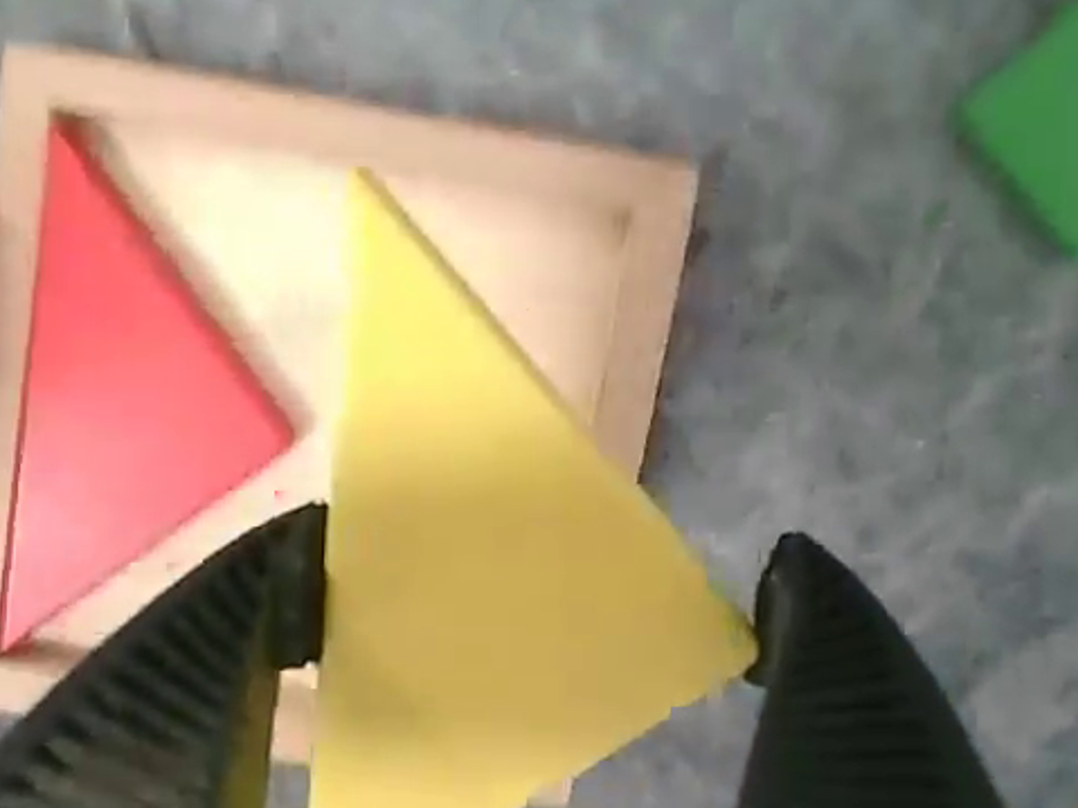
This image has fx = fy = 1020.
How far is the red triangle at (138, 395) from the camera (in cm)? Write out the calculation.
Physical span: about 4.9 cm
Edges: (25, 384), (282, 410)
Span in the image = sqrt((282 - 25)^2 + (410 - 384)^2) = 258 px
Distance = focal length * physical span / span in the image = 1020 * 4.9 / 258 = 19.4 cm
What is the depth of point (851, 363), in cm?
19.4
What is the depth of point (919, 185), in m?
0.19
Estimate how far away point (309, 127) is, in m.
0.18
